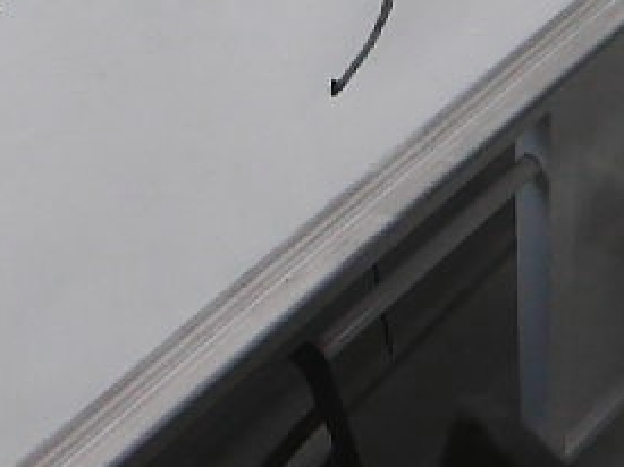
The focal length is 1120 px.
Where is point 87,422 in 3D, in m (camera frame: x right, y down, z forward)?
(-0.065, 0.055, 0.326)

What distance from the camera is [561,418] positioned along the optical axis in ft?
2.347

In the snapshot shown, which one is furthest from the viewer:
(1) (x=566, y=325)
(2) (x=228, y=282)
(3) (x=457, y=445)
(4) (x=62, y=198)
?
(1) (x=566, y=325)

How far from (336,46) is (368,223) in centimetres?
5.7

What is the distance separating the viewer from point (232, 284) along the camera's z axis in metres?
0.345

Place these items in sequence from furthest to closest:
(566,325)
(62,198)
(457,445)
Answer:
(566,325), (62,198), (457,445)

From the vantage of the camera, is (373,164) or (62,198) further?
(373,164)

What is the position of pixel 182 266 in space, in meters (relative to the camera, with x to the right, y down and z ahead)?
(-0.039, 0.010, 0.336)

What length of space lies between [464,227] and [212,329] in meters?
0.188

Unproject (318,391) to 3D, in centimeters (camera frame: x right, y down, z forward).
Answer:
(0.2, 6.5, 47.2)

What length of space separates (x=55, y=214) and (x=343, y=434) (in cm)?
22.6

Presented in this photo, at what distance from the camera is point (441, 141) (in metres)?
0.374

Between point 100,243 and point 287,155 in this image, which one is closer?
point 100,243

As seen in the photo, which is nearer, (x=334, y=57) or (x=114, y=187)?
(x=114, y=187)

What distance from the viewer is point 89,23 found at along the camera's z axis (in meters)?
0.314

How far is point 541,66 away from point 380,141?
0.219 feet

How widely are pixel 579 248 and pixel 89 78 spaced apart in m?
0.353

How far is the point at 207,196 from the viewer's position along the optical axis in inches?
13.30

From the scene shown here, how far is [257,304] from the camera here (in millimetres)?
346

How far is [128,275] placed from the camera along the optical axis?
328 millimetres

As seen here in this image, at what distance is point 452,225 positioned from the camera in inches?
19.47

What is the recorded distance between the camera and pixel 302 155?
0.353m

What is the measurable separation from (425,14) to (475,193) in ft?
0.482
